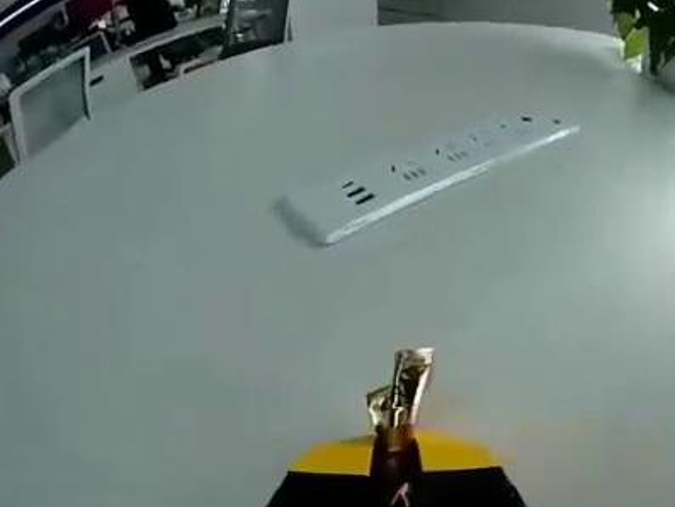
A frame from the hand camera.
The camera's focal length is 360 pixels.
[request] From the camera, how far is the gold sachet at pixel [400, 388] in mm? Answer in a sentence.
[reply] From the viewpoint of this photo, the gold sachet at pixel [400, 388] is 109 mm away.
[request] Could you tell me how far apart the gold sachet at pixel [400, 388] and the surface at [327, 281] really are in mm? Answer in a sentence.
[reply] Between the gold sachet at pixel [400, 388] and the surface at [327, 281], the distance is 77 mm.
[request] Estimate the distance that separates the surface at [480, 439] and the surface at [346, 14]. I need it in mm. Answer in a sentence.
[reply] From the surface at [480, 439] to the surface at [346, 14] it is 2814 mm.
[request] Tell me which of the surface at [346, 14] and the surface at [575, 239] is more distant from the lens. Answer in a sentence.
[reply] Comparing how far the surface at [346, 14] and the surface at [575, 239] are from the camera, the farther is the surface at [346, 14].
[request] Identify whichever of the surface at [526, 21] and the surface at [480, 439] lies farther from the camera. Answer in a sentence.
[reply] Of the surface at [526, 21] and the surface at [480, 439], the more remote from the camera is the surface at [526, 21].
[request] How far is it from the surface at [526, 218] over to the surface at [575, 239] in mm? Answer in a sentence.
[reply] The distance from the surface at [526, 218] to the surface at [575, 239] is 33 mm.
